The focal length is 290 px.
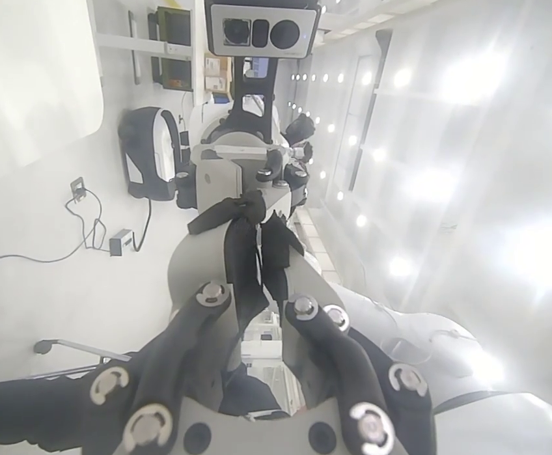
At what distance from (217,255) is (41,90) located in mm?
354

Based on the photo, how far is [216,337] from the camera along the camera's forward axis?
88mm

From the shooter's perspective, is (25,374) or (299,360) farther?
(25,374)

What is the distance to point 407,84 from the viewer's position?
5335 mm

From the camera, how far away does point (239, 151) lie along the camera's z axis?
0.198 metres

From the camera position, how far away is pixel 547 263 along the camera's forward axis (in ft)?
12.099

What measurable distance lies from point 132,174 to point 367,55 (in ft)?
19.336

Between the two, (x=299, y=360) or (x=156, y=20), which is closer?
(x=299, y=360)

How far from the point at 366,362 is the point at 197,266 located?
0.071 m

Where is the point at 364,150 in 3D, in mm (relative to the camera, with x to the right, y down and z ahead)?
(1876, -1620, 6248)

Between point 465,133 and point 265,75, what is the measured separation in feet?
17.493

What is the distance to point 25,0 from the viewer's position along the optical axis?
0.288 meters

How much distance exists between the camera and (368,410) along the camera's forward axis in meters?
0.061

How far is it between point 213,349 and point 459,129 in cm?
552.9

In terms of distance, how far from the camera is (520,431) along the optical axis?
1.014 ft

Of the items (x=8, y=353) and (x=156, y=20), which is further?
(x=156, y=20)

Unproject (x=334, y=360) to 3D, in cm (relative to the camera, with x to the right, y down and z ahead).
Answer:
(1.5, 3.5, 7.6)

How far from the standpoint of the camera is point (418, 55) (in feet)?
16.903

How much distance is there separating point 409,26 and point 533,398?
21.757 ft

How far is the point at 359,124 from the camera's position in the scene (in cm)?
637.0

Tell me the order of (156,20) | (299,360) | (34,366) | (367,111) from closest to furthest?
(299,360) < (34,366) < (156,20) < (367,111)

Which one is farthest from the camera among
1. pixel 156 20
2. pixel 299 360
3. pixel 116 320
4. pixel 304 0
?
pixel 156 20

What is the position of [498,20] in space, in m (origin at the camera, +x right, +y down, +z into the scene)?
(3.074, -2.862, 4.166)
